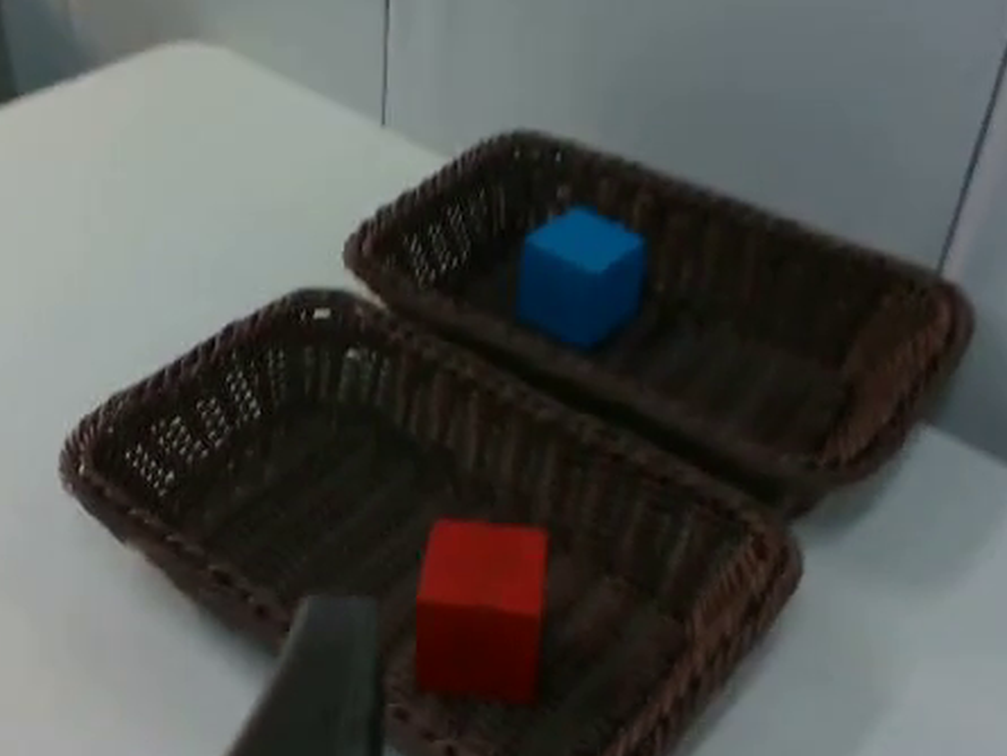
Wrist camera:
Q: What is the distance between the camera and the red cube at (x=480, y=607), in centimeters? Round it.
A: about 54 centimeters
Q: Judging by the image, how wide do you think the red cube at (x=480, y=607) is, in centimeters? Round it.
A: about 5 centimeters
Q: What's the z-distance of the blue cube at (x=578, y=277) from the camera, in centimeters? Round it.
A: about 73 centimeters
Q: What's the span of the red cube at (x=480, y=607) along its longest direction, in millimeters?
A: about 72 millimeters
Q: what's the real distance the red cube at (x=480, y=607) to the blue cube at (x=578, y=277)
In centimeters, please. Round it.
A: about 24 centimeters
